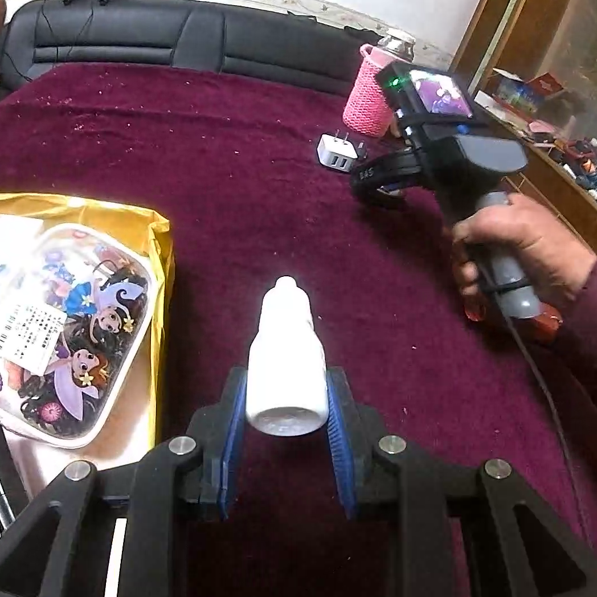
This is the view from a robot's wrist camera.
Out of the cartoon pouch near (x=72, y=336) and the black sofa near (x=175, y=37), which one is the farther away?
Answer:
The farther one is the black sofa.
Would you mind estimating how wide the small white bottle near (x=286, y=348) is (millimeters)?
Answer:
That'd be about 25 millimeters.
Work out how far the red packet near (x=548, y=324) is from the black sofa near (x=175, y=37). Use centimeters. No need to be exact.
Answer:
Straight line: 145 centimeters.
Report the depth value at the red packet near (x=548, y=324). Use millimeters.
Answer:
It's about 284 millimeters away.
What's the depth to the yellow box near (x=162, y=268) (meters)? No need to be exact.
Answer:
I'd estimate 0.17 meters.
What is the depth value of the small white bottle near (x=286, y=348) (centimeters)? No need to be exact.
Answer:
The depth is 11 centimeters.
